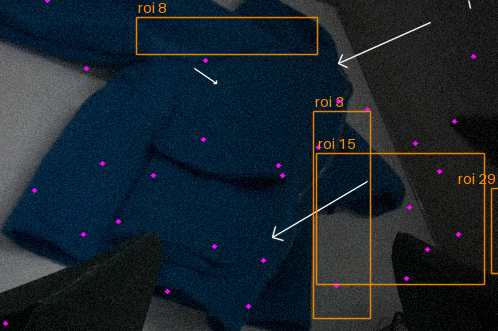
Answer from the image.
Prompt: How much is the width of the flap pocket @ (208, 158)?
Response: 15.7 cm.

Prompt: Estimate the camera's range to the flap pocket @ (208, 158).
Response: 48.0 cm.

